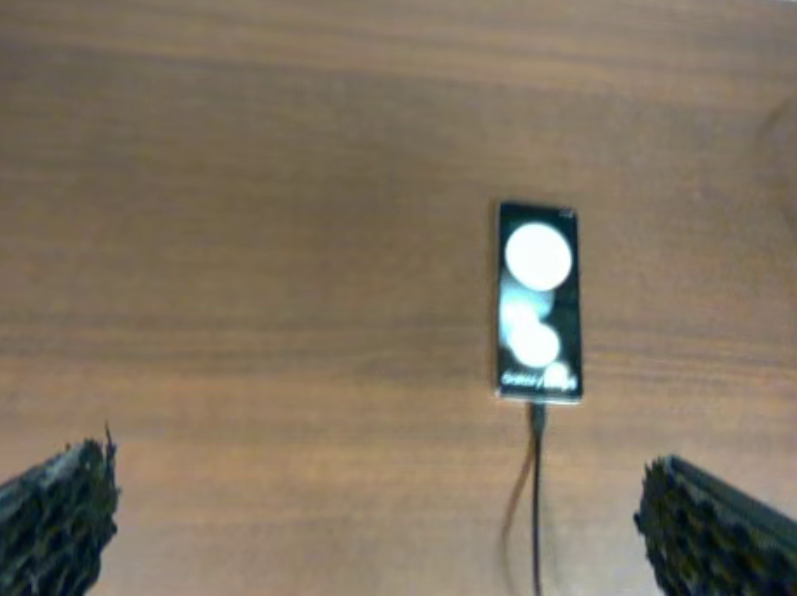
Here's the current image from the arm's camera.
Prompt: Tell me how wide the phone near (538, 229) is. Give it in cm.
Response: 7

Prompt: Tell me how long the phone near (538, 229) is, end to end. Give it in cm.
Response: 17

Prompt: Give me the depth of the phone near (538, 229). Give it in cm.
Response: 48

